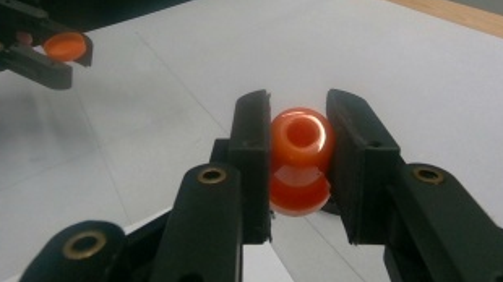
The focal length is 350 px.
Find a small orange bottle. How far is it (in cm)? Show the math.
Position in the image: (302, 133)
Edges: (300, 215), (303, 108)
Span in pixels = √((303 − 300)² + (215 − 108)²) = 107 px
Actual span ≈ 2.9 cm
Distance = focal length × actual span ÷ span in pixels = 350 × 2.9 ÷ 107 = 9.5 cm
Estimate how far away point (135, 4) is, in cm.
73.8
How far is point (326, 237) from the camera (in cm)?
20.5
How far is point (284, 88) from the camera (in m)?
0.330
